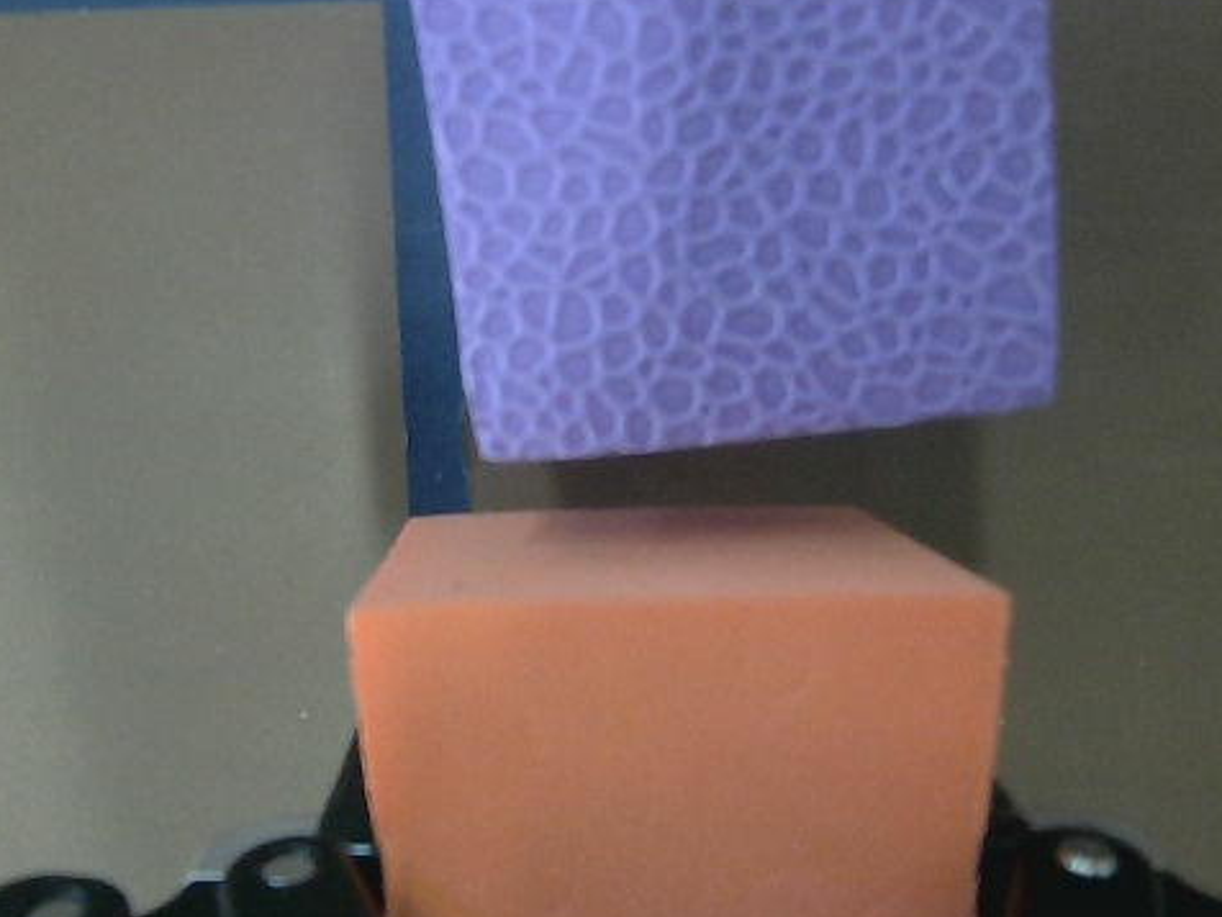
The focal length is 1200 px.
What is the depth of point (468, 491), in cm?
18.9
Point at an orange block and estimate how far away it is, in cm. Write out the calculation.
Position in the image: (679, 746)
Endpoints: (370, 791), (987, 791)
Size in the image = 987 - 370 = 617 px
Actual size ≈ 5.9 cm
Depth = focal length * actual size / size in the image = 1200 * 5.9 / 617 = 11.5 cm
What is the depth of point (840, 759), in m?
0.114
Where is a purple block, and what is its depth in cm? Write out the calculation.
Position in the image: (740, 83)
Endpoints: (436, 157), (1051, 110)
Size in the image = sqrt((1051 - 436)^2 + (157 - 110)^2) = 617 px
Actual size ≈ 5.7 cm
Depth = focal length * actual size / size in the image = 1200 * 5.7 / 617 = 11.1 cm
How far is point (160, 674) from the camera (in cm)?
20.1
